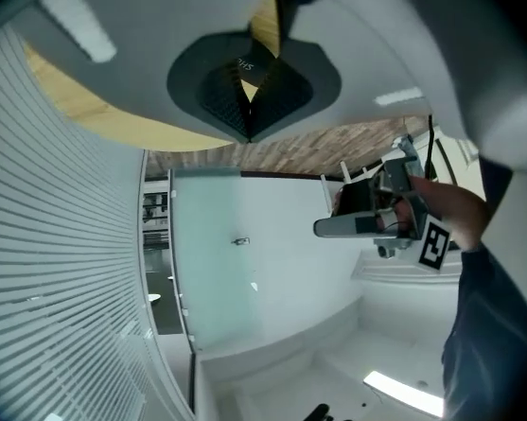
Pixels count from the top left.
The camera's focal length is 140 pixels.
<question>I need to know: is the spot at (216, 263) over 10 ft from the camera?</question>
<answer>no</answer>
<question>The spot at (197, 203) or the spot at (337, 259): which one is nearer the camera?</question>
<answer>the spot at (197, 203)</answer>
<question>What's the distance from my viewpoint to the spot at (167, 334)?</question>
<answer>4.0 ft</answer>
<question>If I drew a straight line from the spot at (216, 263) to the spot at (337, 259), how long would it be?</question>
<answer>6.6 ft</answer>
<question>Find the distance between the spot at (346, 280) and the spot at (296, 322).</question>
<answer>4.0 ft</answer>
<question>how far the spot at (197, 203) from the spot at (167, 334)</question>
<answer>5.8 ft</answer>
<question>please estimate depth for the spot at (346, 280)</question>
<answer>7.6 ft</answer>
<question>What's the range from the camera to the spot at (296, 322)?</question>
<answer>5.8 ft</answer>
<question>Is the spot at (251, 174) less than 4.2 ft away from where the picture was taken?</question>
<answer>no</answer>
